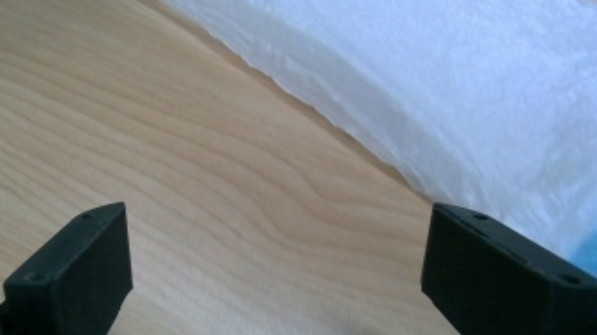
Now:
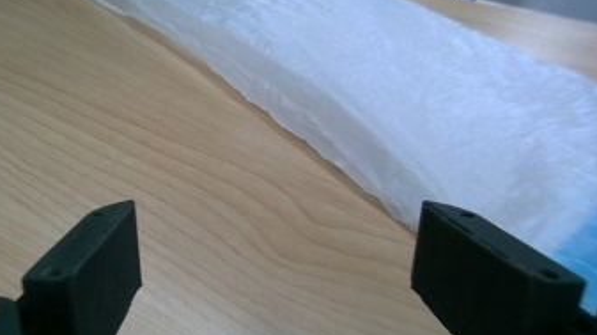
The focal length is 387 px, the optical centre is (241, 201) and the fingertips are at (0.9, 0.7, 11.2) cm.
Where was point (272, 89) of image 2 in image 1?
[274, 51]
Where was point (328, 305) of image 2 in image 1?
[339, 291]
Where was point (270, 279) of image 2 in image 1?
[274, 263]
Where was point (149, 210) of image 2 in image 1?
[143, 190]
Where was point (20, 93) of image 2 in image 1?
[6, 70]
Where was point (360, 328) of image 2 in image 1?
[375, 316]
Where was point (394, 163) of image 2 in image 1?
[413, 128]
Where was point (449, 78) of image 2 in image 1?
[476, 28]
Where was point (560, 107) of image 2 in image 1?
out of view
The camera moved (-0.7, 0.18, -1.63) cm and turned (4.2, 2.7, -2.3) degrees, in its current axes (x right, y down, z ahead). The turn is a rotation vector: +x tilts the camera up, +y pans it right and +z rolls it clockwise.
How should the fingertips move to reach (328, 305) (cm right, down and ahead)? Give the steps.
Same point in image 1: (339, 291)
Lens distortion: small
Corrected for the turn = (339, 291) rotated by (-4.2, -2.7, 2.3) degrees = (317, 324)
Parallax in y = 324 - 305 = 19 px
Pixels from centre = 324 - 201 = 123 px
Depth = (focal length · move down - pixels from centre · move ahead) / parallax = (387 · 0.18 - 123 · (-1.63)) / 19 = (69.66 - (-200.49)) / 19 = 270.15 / 19 = 14.2 cm
Right of the camera = (x - centre x) · depth / focal length = (328 - 241) · 14.2 / 387 = 3.2 cm
Down from the camera = (y - centre y) · depth / focal length = (305 - 201) · 14.2 / 387 = 3.8 cm
Offset = (right, down, depth) - fingertips = (3.2, 3.8, 14.2) - (0.9, 0.7, 11.2) = (2.3, 3.1, 3.0) cm
Would the fingertips close on that exact spot? no
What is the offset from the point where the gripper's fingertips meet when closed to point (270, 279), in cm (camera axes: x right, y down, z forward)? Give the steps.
Same point in image 1: (274, 263)
Lens distortion: small
Corrected for the turn = (274, 263) rotated by (-4.2, -2.7, 2.3) degrees = (253, 293)
Parallax in x = 253 - 270 = -17 px
Pixels from centre = 253 - 241 = 12 px
Depth = (focal length · move right - pixels from centre · move ahead) / parallax = (387 · (-0.7) - 12 · (-1.63)) / (-17) = (-270.9 - (-19.56)) / (-17) = -251.34 / (-17) = 14.8 cm
Right of the camera = (x - centre x) · depth / focal length = (270 - 241) · 14.8 / 387 = 1.1 cm
Down from the camera = (y - centre y) · depth / focal length = (279 - 201) · 14.8 / 387 = 3.0 cm
Offset = (right, down, depth) - fingertips = (1.1, 3.0, 14.8) - (0.9, 0.7, 11.2) = (0.2, 2.3, 3.6) cm
Would the fingertips close on that exact spot? no
